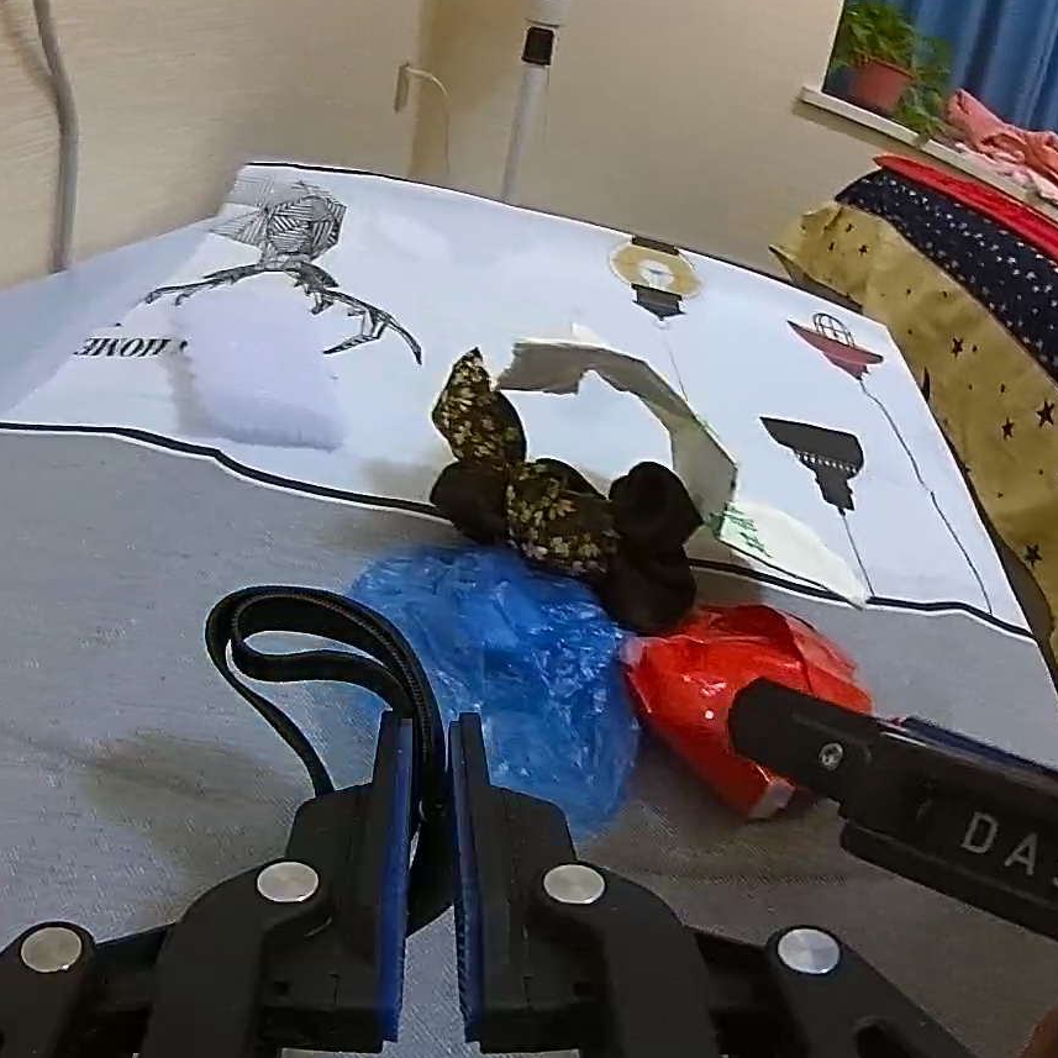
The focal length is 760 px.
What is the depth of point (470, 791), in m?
0.095
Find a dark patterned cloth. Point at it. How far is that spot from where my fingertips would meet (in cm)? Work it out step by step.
Where the fingertips would meet: at (431, 744), depth ≈ 13.1 cm
Dark patterned cloth: at (496, 494), depth ≈ 22.4 cm
Ahead = object depth - fingertip depth = 22.4 - 13.1 = 9.3 cm
Right of the fingertips ≈ 1.9 cm
Down from the fingertips ≈ -5.0 cm
Straight-line distance = sqrt(ahead^2 + right^2 + down^2) = sqrt(9.3^2 + 1.9^2 + (-5.0)^2) = 10.7 cm
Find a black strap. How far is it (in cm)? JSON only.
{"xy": [380, 667], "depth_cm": 12.1}
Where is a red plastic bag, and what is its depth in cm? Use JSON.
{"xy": [689, 678], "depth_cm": 18.7}
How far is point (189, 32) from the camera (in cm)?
37.6
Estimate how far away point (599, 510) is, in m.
0.218
